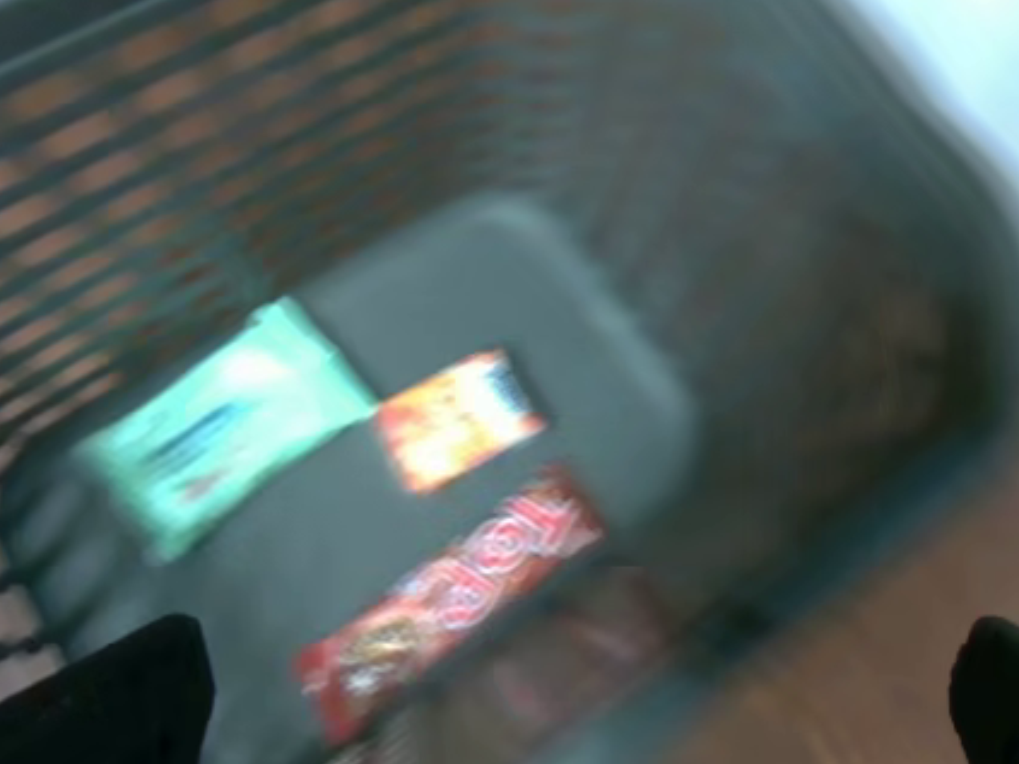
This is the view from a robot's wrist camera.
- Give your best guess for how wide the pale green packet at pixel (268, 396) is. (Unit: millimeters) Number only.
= 72
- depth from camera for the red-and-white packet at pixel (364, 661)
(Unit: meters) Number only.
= 0.404
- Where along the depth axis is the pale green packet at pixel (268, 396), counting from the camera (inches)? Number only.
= 16.8
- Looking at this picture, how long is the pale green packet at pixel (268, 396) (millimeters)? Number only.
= 136
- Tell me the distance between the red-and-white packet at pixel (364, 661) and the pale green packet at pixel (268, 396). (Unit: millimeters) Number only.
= 150
